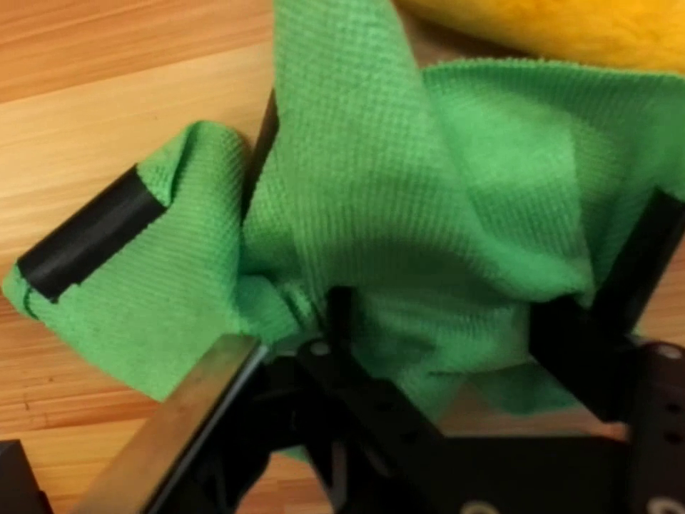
I need to know if the surface at (349, 307) is closer than 11 in to the camera. True or false?
True
Tell me the distance from the viewpoint to the fuzzy orange carrot-shaped toy @ (619, 36). No need to be exact.
5 in
What is the true 3D distance from the fuzzy orange carrot-shaped toy @ (619, 36) to the crumpled green ribbed cloth @ (362, 179)? No need to be exact.
3 in
Compute the depth of the surface at (31, 58) in camera coordinates. No need to be exact.
7 in
Can you tell if the crumpled green ribbed cloth @ (362, 179) is more than 12 in away from the camera? True or false?
False
Could you estimate how far the surface at (324, 304) is from the camera? No need to be exact.
6 in
What is the Euclidean distance between the surface at (118, 299) and the surface at (523, 348)? No need to be exact.
5 in
Looking at this photo, would you say the surface at (525, 188) is nearer to the camera than the surface at (523, 348)? True or false?
True
